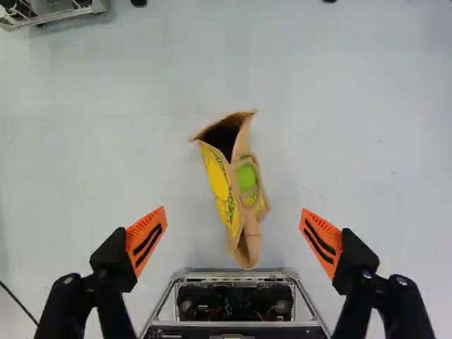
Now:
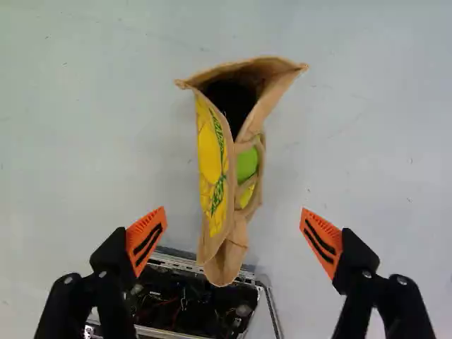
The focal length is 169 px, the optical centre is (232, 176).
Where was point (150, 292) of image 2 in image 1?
[199, 306]
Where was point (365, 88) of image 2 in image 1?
[317, 103]
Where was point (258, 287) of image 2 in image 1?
[289, 284]
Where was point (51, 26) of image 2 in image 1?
[95, 127]
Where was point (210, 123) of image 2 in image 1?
[213, 158]
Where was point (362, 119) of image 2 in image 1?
[324, 124]
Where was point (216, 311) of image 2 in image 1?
[258, 313]
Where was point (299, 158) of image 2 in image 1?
[287, 166]
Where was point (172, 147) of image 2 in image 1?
[191, 184]
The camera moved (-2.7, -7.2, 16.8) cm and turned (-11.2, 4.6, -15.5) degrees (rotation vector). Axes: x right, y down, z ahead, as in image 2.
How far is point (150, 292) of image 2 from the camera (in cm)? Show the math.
Same point in image 1: (199, 306)
Lens distortion: small
Corrected for the turn = (199, 306) rotated by (11.2, -4.6, 15.5) degrees = (163, 249)
Shift in y = 249 - 292 = -43 px
Pixels from centre = 249 - 176 = 73 px
Depth = (focal length · move down - pixels from centre · move ahead) / shift = (169 · (-7.2) - 73 · 16.8) / (-43) = (-1216.8 - 1226.4) / (-43) = -2443.2 / (-43) = 56.8 cm
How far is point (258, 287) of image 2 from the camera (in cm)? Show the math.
Same point in image 1: (289, 284)
Lens distortion: small
Corrected for the turn = (289, 284) rotated by (11.2, -4.6, 15.5) degrees = (247, 249)
Shift in y = 249 - 287 = -38 px
Pixels from centre = 249 - 176 = 73 px
Depth = (focal length · move down - pixels from centre · move ahead) / shift = (169 · (-7.2) - 73 · 16.8) / (-38) = (-1216.8 - 1226.4) / (-38) = -2443.2 / (-38) = 64.3 cm
